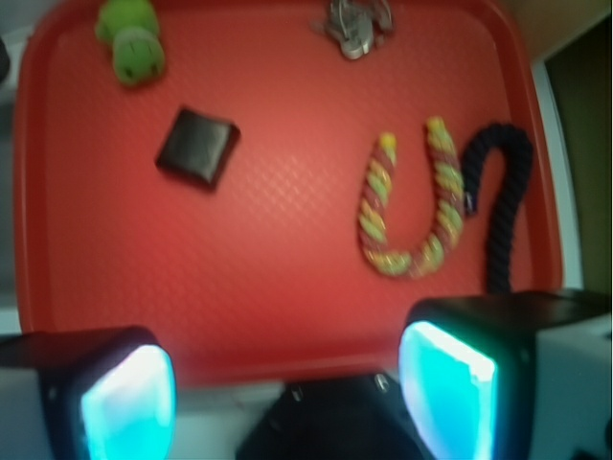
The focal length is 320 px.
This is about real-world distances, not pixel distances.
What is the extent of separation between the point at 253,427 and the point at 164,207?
0.17 metres

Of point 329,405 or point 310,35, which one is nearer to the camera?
point 329,405

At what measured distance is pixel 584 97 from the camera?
23.6 cm

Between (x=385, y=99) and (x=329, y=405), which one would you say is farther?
(x=385, y=99)

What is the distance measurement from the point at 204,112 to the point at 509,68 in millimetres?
253

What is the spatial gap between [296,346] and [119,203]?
0.16m

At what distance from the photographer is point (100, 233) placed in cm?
22.2

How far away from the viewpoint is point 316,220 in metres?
0.23

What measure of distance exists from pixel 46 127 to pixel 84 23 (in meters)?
0.09

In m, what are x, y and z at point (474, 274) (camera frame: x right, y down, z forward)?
(0.141, 0.031, 0.237)

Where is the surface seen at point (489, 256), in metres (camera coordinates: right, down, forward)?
(0.151, 0.016, 0.234)

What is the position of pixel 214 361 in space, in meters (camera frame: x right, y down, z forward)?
(-0.054, 0.089, 0.219)

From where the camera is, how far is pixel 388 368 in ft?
0.71

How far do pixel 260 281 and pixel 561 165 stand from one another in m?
0.28

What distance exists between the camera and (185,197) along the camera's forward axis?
22.8 centimetres

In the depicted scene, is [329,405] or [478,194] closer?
[329,405]

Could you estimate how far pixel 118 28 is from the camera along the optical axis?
0.20 meters

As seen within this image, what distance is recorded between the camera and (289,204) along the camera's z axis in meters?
0.23

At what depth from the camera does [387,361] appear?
0.22m

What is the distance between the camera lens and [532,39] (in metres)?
0.23

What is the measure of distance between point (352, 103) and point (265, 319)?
176 mm
